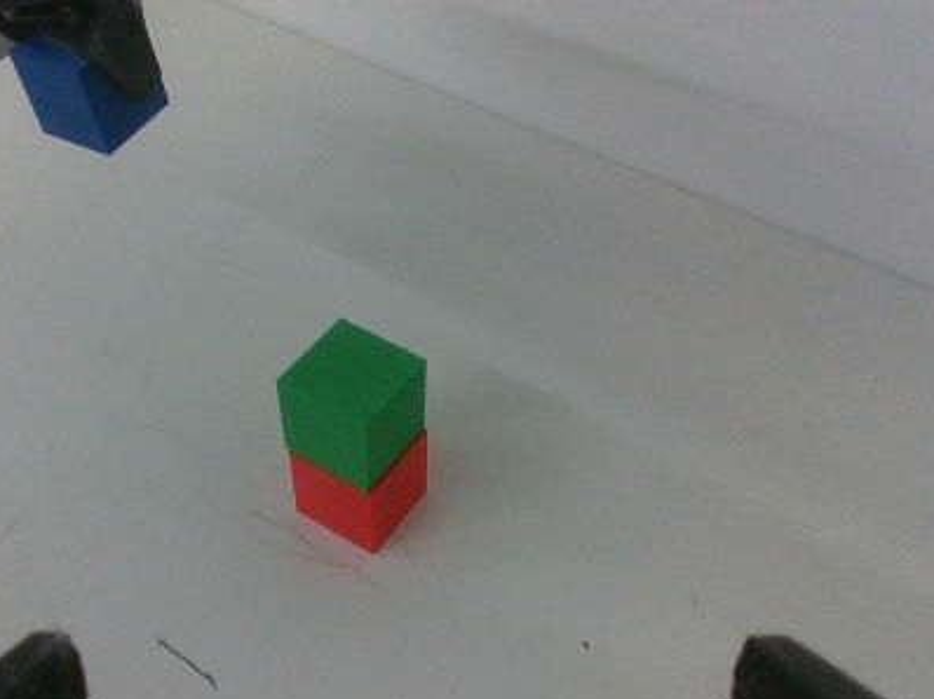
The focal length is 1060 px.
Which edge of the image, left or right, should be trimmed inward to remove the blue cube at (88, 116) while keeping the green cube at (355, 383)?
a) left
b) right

a)

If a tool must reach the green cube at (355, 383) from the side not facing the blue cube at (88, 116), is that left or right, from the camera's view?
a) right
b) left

a)

